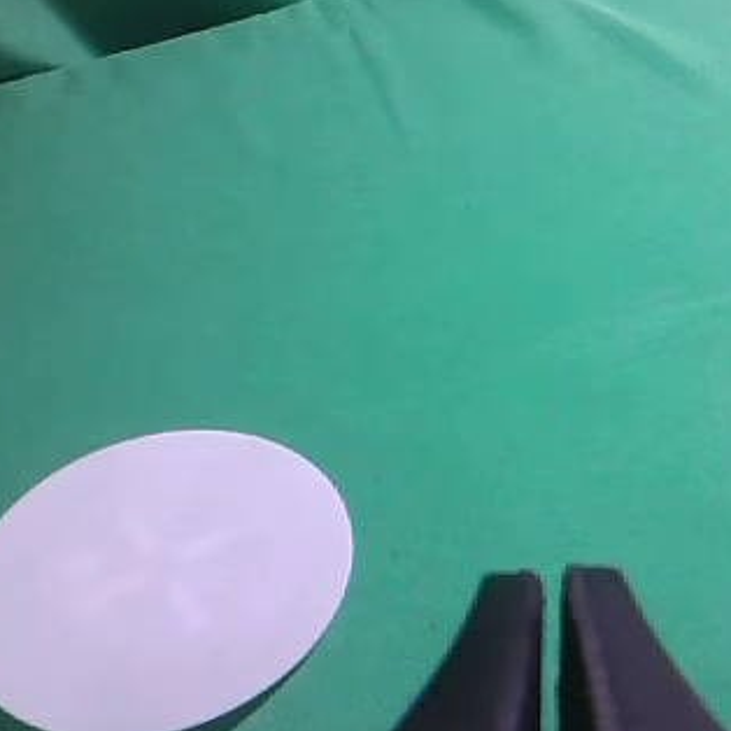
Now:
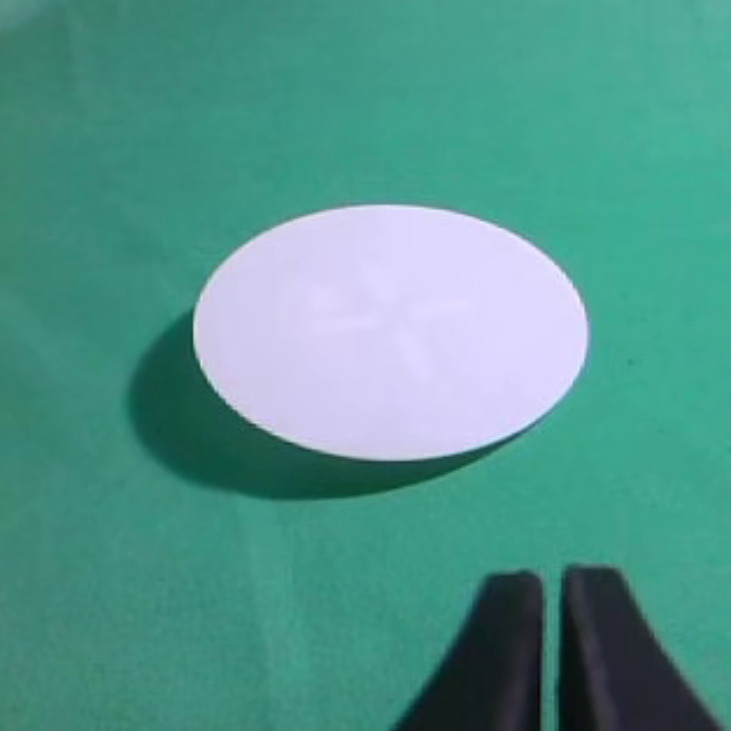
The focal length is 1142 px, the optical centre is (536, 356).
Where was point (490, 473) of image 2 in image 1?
[280, 712]
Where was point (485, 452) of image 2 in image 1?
[272, 692]
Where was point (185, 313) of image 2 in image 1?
out of view
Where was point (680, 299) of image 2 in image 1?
[431, 472]
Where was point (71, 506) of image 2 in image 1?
out of view
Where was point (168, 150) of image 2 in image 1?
out of view
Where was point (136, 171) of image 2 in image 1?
out of view
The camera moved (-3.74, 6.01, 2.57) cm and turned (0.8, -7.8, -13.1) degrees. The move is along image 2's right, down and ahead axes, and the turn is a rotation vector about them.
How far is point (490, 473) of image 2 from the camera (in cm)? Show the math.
In image 1: (280, 712)
Lens distortion: small
Corrected for the turn = (280, 712) rotated by (-0.8, 7.8, 13.1) degrees = (364, 672)
Parallax in y = 672 - 473 = 199 px
Pixels from centre = 672 - 356 = 316 px
Depth = (focal length * move down - pixels from centre * move ahead) / parallax = (1142 * 6.01 - 316 * 2.57) / 199 = (6863.42 - 812.12) / 199 = 6051.3 / 199 = 30.4 cm
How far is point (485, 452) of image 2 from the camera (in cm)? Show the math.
In image 1: (272, 692)
Lens distortion: small
Corrected for the turn = (272, 692) rotated by (-0.8, 7.8, 13.1) degrees = (361, 651)
Parallax in y = 651 - 452 = 199 px
Pixels from centre = 651 - 356 = 295 px
Depth = (focal length * move down - pixels from centre * move ahead) / parallax = (1142 * 6.01 - 295 * 2.57) / 199 = (6863.42 - 758.15) / 199 = 6105.27 / 199 = 30.7 cm
